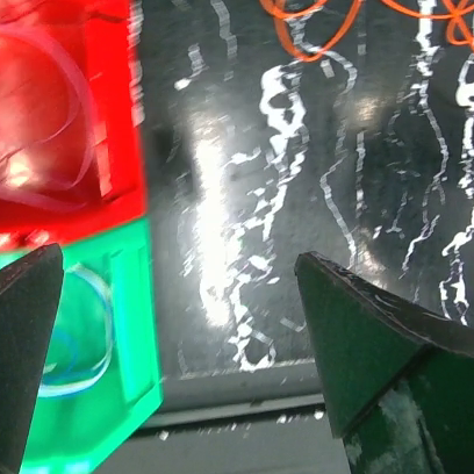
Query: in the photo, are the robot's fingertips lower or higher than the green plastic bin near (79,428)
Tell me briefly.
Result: The robot's fingertips are higher in the photo.
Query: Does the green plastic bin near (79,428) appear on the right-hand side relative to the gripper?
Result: no
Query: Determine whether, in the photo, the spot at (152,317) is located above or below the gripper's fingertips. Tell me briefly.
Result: In the photo, the spot at (152,317) is below the gripper's fingertips.
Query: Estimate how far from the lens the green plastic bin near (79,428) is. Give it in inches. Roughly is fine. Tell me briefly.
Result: 10 inches.
